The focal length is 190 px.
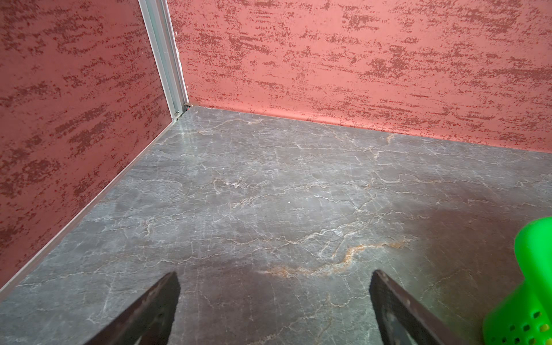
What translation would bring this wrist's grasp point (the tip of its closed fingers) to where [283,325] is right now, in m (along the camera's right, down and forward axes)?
(0.009, 0.071, 0.071)

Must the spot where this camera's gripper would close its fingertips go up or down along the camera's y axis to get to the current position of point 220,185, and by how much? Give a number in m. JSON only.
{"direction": "up", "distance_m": 0.032}

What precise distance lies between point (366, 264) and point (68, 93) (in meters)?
0.41

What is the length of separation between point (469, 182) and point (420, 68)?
0.20 meters

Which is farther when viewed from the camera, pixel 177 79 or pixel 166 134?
pixel 177 79

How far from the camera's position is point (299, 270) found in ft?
0.65

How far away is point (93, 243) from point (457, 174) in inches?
20.32

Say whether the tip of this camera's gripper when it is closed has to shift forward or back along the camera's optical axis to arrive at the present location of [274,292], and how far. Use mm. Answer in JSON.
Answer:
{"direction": "forward", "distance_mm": 88}

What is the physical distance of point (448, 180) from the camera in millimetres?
312

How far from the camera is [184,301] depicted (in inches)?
6.77

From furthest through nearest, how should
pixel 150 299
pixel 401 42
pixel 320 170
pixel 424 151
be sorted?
1. pixel 424 151
2. pixel 401 42
3. pixel 320 170
4. pixel 150 299

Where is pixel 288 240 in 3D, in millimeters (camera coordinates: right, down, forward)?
(17, 73, 220)

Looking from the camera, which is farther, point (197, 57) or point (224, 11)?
point (197, 57)

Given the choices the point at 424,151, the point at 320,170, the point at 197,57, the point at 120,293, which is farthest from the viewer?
the point at 197,57

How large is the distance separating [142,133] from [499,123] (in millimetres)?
720

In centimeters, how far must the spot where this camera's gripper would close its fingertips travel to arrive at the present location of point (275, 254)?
11.8

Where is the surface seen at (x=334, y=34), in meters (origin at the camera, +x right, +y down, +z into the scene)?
(0.108, -0.227, 0.345)

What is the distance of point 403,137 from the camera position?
396 millimetres

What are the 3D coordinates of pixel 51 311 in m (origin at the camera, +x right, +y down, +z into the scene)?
(-0.184, 0.109, 0.160)

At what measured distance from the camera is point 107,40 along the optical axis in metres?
0.29

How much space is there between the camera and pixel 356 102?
16.28 inches

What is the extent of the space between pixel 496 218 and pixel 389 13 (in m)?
0.33

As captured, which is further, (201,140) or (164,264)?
(201,140)

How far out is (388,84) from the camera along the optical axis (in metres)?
0.38

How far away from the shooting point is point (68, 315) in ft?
0.52

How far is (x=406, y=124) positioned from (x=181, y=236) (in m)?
0.48

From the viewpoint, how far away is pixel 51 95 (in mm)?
229
